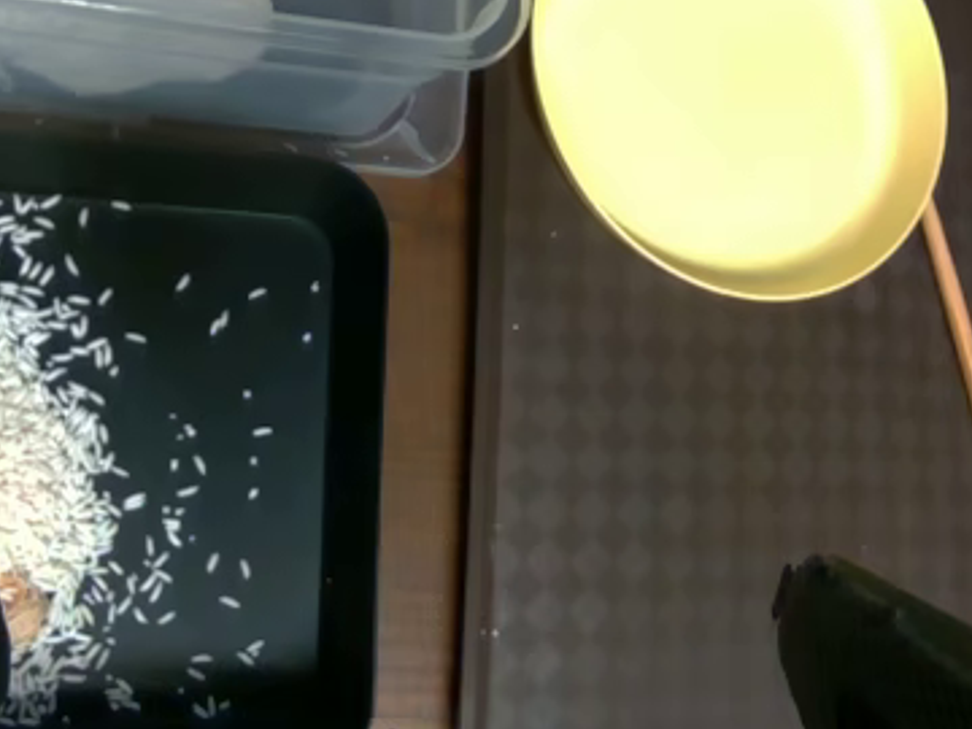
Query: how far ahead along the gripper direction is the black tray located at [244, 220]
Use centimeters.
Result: 21.5
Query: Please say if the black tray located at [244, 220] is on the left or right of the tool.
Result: left
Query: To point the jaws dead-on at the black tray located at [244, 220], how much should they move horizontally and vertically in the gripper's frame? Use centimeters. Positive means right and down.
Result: [-4.9, 3.7]
